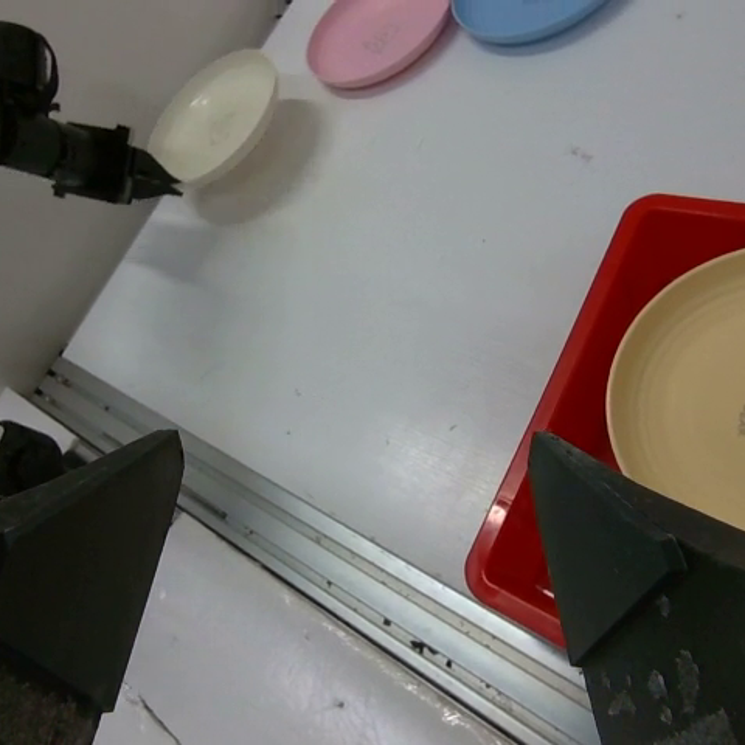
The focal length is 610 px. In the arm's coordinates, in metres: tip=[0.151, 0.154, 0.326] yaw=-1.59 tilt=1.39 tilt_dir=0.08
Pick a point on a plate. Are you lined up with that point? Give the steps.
Plate: pixel (731, 391)
Where the gripper would land if lowered straight down: (593, 599)
Error right in the image ≈ 0.106 m
Error up in the image ≈ 0.110 m
Image right, in the arm's axes = (cos(yaw), sin(yaw)) = (cos(-1.59), sin(-1.59)) = (-0.019, -1.000)
Image up, in the arm's axes = (-sin(yaw), cos(yaw)) = (1.000, -0.019)
Move = error right × image right + error up × image up = 0.106 × (-0.019, -1.000) + 0.110 × (1.000, -0.019) = (0.108, -0.108) m
Goal = tip + move = (0.151, 0.154) + (0.108, -0.108) = (0.259, 0.046) m
Length of the move = √(0.108² + (-0.108)²) = 0.153 m
Lined up (within 0.02 m)? 0.153 ≥ 0.02, so no
